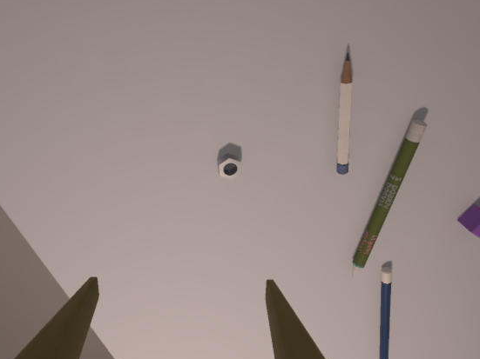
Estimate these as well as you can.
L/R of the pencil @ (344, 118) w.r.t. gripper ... Right.
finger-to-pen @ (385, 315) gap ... 315 mm.
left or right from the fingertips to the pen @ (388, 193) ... Right.
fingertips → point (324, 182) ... 198 mm.
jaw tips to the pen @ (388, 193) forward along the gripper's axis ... 167 mm.
